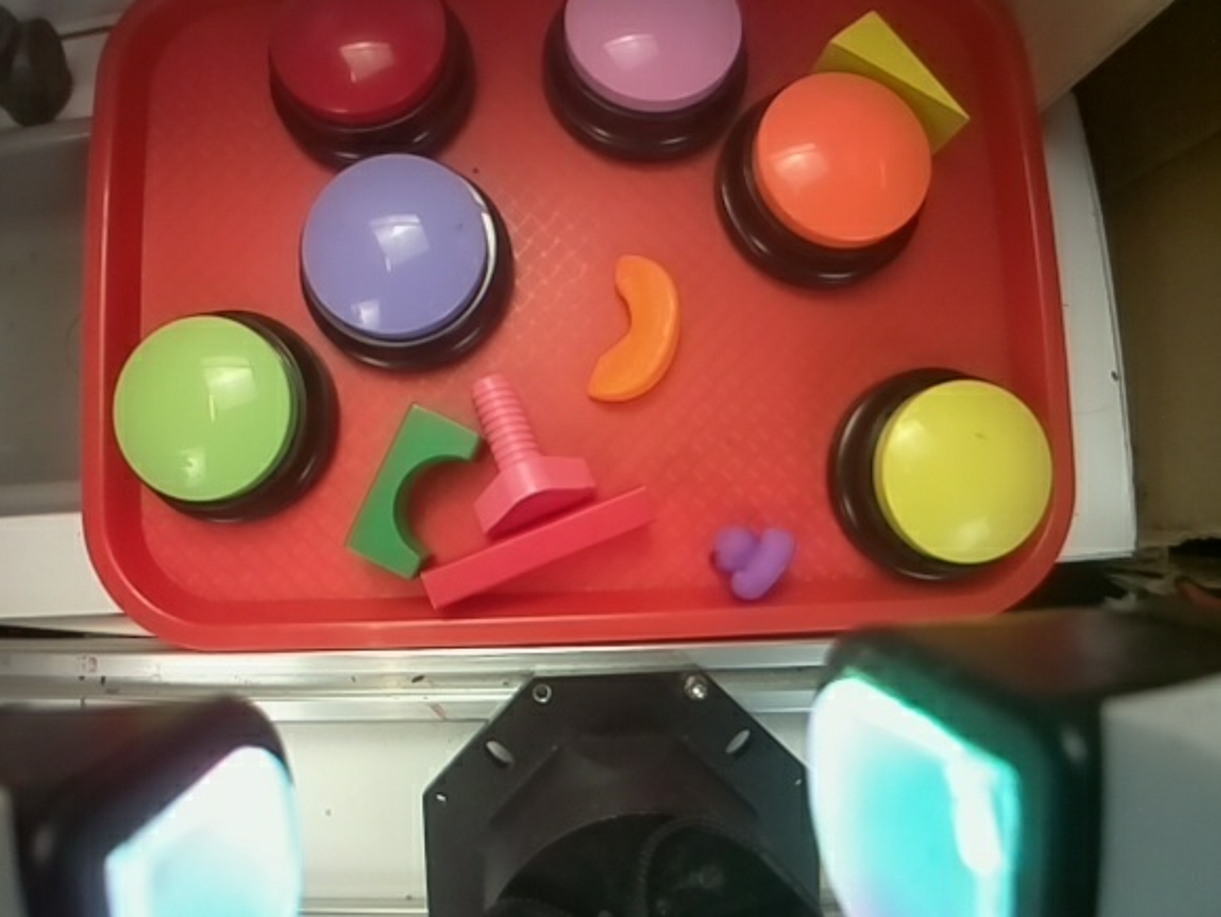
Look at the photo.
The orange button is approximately 7 cm in width.
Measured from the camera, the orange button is 26 cm away.
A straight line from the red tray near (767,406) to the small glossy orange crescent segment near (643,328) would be 6 cm long.
